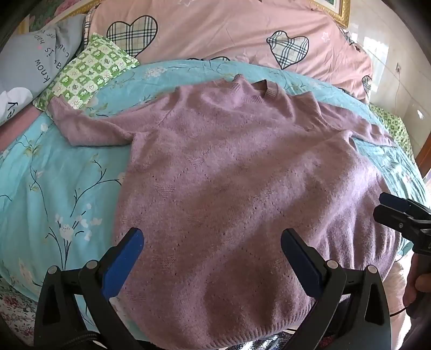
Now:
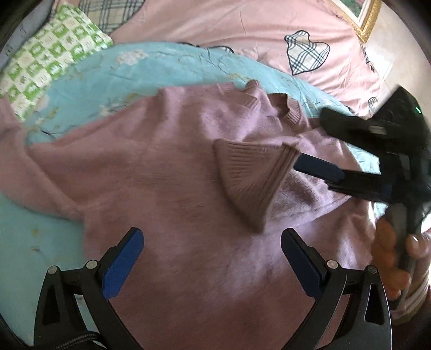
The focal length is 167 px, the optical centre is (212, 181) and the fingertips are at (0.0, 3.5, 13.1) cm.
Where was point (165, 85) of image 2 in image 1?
[180, 85]
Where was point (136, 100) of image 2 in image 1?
[162, 95]
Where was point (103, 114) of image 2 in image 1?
[141, 104]
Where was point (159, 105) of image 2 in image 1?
[176, 95]
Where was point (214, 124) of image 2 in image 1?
[210, 99]
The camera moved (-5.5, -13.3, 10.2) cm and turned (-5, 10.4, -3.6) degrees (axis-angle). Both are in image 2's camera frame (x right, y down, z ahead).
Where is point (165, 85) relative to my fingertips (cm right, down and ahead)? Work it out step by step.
Match in image 1: (180, 85)
Lens distortion: too large to triangulate
Depth by eye ~ 25.8 cm
Right of the camera ~ -8.6 cm
Down from the camera ~ -17.5 cm
From the fingertips = (right, down, depth) - fingertips = (-8.6, -17.5, 25.8) - (0.0, 3.5, 13.1) = (-8.6, -21.0, 12.7) cm
Would the fingertips close on that exact spot? no
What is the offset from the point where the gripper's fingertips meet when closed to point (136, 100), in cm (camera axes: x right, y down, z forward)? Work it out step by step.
Match in image 1: (162, 95)
Lens distortion: too large to triangulate
Depth by eye ~ 23.3 cm
Right of the camera ~ -12.7 cm
Down from the camera ~ -13.5 cm
From the fingertips = (right, down, depth) - fingertips = (-12.7, -13.5, 23.3) - (0.0, 3.5, 13.1) = (-12.7, -17.0, 10.2) cm
Would the fingertips close on that exact spot? no
